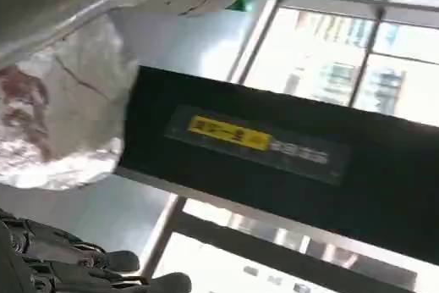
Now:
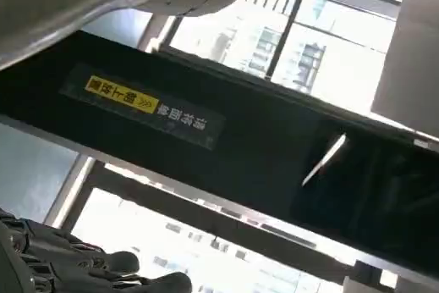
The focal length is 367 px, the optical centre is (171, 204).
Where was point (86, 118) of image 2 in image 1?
[193, 159]
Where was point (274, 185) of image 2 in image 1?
[422, 225]
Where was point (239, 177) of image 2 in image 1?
[376, 216]
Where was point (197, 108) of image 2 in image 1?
[316, 141]
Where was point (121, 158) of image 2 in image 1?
[233, 200]
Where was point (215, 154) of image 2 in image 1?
[342, 191]
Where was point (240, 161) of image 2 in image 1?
[375, 197]
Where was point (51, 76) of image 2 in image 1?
[153, 120]
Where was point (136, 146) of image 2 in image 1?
[250, 187]
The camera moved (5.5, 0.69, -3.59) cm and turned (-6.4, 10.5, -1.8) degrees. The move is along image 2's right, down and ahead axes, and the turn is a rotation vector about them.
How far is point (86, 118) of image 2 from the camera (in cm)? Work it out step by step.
In image 1: (193, 159)
Lens distortion: small
With the camera's turn undone = (193, 159) rotated by (6.4, -10.5, 1.8) degrees = (127, 116)
Parallax in x = 127 - 86 = 41 px
Pixels from centre = 127 - 171 = -44 px
Depth = (focal length · move right - pixels from centre · move ahead) / parallax = (367 · 5.5 - (-44) · (-3.59)) / 41 = (2018.5 - 157.96) / 41 = 1860.54 / 41 = 45.4 cm
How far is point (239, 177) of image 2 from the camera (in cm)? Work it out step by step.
In image 1: (376, 216)
Lens distortion: small
With the camera's turn undone = (376, 216) rotated by (6.4, -10.5, 1.8) degrees = (296, 180)
Parallax in x = 296 - 239 = 57 px
Pixels from centre = 296 - 171 = 125 px
Depth = (focal length · move right - pixels from centre · move ahead) / parallax = (367 · 5.5 - 125 · (-3.59)) / 57 = (2018.5 - (-448.75)) / 57 = 2467.25 / 57 = 43.3 cm
